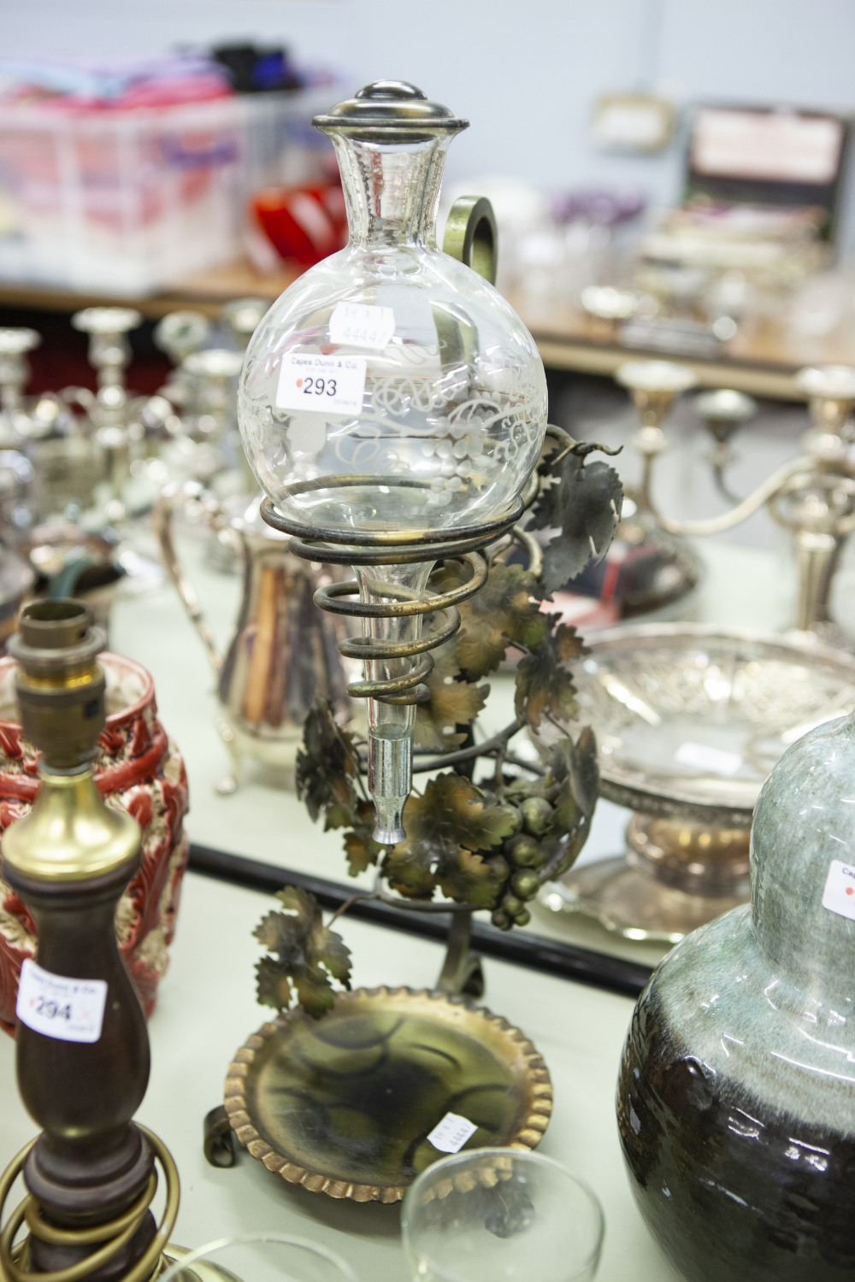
Can you estimate how wide the glass decanter actually is? A rough figure will do. Write numbers in words.
Thirteen centimetres
Would you say the glass decanter or the brass dish is farther from the camera?
The brass dish
I'd like the real length of the brass dish, please. A rough figure will do. Write numbers in words.
Sixteen centimetres
